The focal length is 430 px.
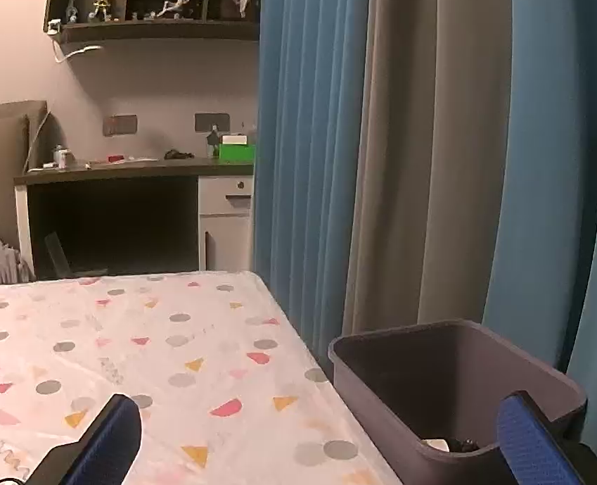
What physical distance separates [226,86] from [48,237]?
108.8 centimetres

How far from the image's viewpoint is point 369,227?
66.9cm

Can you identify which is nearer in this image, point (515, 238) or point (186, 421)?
point (186, 421)

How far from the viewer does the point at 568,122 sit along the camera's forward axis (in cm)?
38.9

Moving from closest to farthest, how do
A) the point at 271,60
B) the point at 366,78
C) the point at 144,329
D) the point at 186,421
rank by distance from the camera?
1. the point at 186,421
2. the point at 144,329
3. the point at 366,78
4. the point at 271,60

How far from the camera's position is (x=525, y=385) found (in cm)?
45.1

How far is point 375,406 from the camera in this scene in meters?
0.375

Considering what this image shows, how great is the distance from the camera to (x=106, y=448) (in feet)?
0.276

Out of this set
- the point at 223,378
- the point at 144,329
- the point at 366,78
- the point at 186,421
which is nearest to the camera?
the point at 186,421

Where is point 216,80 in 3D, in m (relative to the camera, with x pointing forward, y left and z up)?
(2.009, 0.406, 0.799)

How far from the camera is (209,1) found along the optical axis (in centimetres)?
168.4

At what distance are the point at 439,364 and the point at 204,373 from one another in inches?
12.38

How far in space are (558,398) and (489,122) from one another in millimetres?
352

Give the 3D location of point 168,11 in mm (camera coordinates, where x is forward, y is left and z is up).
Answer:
(1679, 581, 1034)

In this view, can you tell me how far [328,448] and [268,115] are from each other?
1.194m

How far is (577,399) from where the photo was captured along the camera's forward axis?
0.372 metres

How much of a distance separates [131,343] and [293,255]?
635 mm

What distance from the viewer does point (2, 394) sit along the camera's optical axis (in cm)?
38.9

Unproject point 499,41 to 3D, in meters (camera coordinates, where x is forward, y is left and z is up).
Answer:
(0.481, -0.257, 0.269)

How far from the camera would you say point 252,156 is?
1868mm

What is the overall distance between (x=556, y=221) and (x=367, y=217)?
1.002 ft

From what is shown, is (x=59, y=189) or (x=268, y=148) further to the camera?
(x=59, y=189)

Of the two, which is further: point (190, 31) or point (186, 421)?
point (190, 31)
